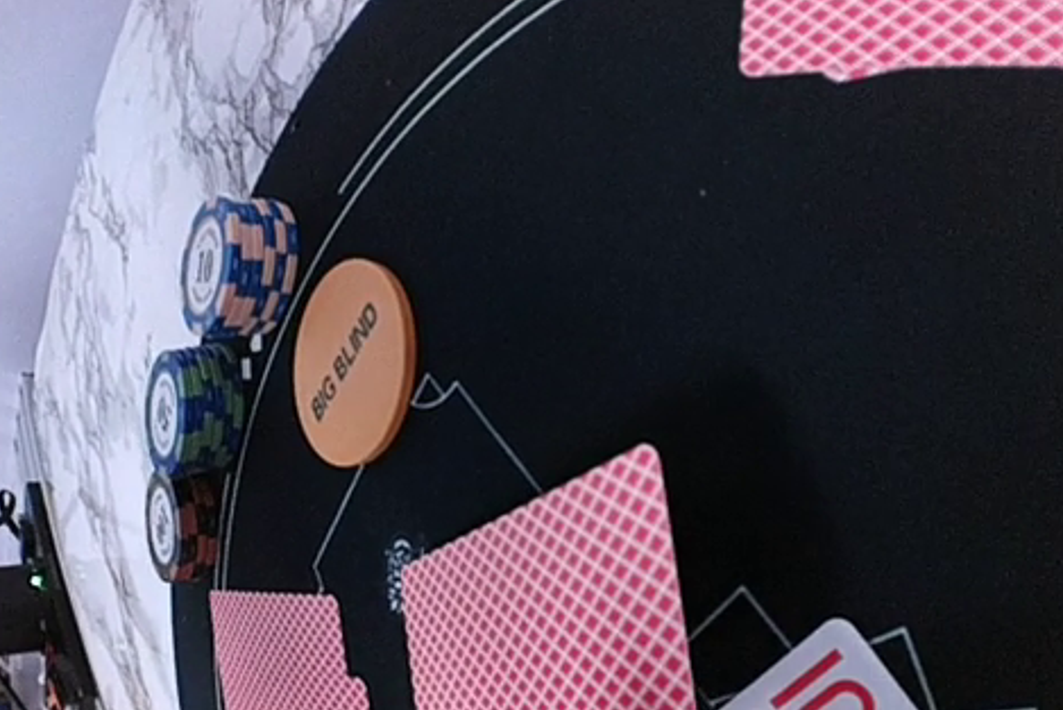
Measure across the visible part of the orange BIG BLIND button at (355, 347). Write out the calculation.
True size ≈ 4.8 cm
Edge pixels: (355, 259), (355, 466)
Size in the image = 466 - 259 = 207 px
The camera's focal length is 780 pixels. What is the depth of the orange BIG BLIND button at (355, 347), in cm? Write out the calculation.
Distance = focal length × true size / size in the image = 780 × 4.8 / 207 = 18.1 cm
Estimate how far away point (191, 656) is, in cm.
25.8
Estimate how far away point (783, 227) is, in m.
0.109
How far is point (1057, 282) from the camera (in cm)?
8.4
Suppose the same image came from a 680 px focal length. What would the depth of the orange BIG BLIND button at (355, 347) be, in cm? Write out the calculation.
Distance = focal length × true size / size in the image = 680 × 4.8 / 207 = 15.8 cm
